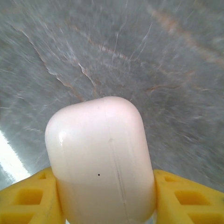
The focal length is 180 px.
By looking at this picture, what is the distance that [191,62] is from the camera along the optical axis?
15.9 cm

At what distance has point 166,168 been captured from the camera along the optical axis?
0.510 ft

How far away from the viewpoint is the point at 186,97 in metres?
0.16

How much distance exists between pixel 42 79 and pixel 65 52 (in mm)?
30

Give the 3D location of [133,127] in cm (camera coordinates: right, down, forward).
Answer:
(0.9, 0.6, 7.4)

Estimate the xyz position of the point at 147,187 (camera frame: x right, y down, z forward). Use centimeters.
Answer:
(1.4, 3.1, 7.5)

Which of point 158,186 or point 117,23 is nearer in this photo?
point 158,186

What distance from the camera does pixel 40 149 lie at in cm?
15.2

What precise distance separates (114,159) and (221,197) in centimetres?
4.0

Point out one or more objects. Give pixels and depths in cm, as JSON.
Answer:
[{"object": "closed white charging case", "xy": [101, 159], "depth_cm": 7.3}]

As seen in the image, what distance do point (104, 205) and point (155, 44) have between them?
0.442ft

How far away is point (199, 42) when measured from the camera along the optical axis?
16.0 centimetres

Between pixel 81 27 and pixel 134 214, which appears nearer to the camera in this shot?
pixel 134 214

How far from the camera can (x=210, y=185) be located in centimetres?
15.7

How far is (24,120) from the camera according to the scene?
0.500ft

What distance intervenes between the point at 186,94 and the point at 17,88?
0.475 ft

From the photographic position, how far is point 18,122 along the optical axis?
15.2cm
